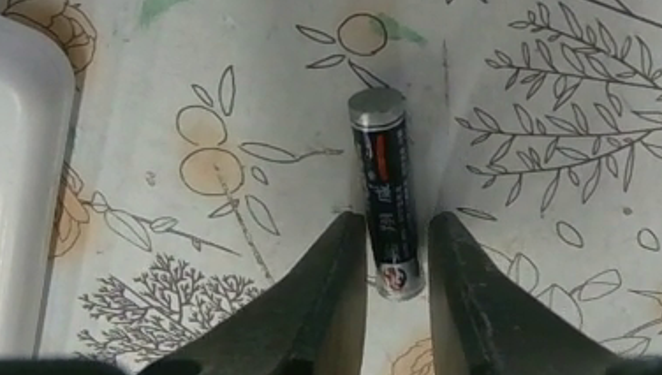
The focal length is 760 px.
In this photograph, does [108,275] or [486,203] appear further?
[108,275]

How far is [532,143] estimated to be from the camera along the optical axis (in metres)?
0.138

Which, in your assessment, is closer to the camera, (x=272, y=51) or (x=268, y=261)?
(x=272, y=51)

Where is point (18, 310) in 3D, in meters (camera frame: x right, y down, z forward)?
(-0.061, 0.024, 0.158)

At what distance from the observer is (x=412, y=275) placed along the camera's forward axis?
15.6 cm

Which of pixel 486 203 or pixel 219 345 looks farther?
pixel 486 203

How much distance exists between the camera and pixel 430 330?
15.3cm

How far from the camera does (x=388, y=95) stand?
0.135 metres

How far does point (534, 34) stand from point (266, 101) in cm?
5.0

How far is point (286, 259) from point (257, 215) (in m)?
0.012

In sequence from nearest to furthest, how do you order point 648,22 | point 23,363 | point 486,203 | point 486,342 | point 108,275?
point 23,363 → point 486,342 → point 648,22 → point 486,203 → point 108,275

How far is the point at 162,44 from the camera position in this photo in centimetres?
13.8

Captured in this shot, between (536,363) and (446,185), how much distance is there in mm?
73

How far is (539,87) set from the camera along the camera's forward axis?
0.434 feet

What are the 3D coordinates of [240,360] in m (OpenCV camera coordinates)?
(-0.009, 0.017, 0.080)

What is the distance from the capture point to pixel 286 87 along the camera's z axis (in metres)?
0.140

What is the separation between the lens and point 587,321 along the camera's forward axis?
159 millimetres

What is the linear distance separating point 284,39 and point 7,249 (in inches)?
2.52

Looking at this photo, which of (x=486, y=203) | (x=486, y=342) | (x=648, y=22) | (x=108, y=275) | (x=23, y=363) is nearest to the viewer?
(x=23, y=363)

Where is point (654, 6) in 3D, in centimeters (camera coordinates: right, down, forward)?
(5.4, -3.0, 12.1)

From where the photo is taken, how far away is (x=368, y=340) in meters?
0.170

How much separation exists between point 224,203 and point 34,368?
12.0 cm
